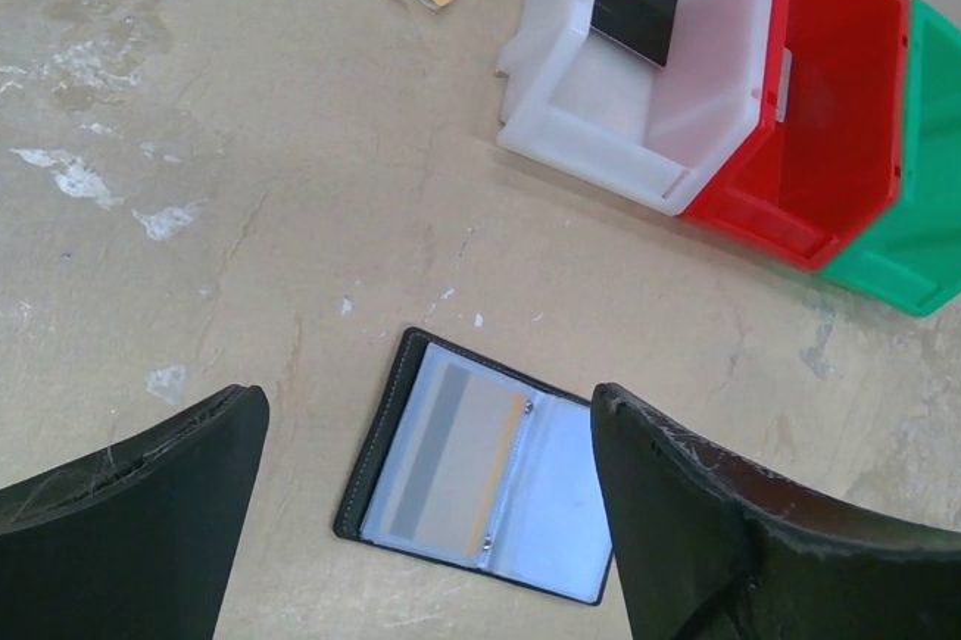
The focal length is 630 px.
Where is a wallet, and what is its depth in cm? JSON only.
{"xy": [473, 492], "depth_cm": 31.6}
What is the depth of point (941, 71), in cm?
44.5
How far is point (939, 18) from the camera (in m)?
0.411
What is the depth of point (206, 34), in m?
0.288
